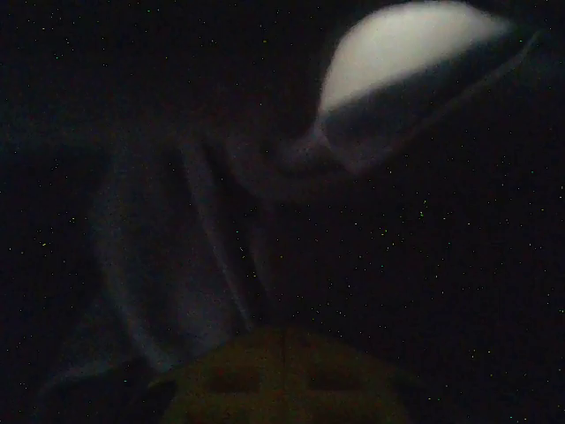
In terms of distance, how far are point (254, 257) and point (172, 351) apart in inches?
2.07

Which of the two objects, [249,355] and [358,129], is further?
[358,129]

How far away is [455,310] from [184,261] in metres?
0.102

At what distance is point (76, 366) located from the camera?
0.501 feet

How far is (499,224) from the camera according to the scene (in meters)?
0.110

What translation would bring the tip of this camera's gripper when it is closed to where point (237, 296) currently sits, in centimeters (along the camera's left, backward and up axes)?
(1.7, -4.0, 0.3)

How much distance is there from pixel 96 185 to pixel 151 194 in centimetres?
2.8

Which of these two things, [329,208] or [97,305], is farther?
[97,305]

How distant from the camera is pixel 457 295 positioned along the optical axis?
0.113m

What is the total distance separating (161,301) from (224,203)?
5.0 centimetres

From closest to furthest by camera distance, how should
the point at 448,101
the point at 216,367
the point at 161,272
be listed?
the point at 216,367 → the point at 448,101 → the point at 161,272

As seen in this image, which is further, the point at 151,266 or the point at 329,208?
the point at 151,266

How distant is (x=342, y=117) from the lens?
126 millimetres

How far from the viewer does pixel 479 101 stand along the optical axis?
0.112 meters

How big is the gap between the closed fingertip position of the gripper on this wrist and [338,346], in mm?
21

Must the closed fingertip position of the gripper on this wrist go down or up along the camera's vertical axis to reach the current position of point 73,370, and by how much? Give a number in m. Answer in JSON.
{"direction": "down", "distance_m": 0.035}

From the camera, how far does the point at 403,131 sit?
11.9 centimetres

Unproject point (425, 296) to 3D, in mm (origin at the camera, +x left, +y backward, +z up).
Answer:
(-49, -116, -28)

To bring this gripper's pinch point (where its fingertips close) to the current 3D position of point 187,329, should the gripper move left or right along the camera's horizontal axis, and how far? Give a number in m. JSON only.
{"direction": "left", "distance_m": 0.038}

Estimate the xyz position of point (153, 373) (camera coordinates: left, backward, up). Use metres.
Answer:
(0.052, -0.143, -0.066)

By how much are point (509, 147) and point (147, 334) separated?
15.1 centimetres

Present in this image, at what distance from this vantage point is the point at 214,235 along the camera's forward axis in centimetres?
13.8

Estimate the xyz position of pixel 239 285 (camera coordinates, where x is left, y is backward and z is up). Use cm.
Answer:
(1.5, -13.3, -2.8)

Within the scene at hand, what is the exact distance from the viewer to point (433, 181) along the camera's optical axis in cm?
11.6

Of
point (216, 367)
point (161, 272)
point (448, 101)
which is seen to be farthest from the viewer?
point (161, 272)

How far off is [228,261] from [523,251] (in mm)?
101

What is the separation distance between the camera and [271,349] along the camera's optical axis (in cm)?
7.6
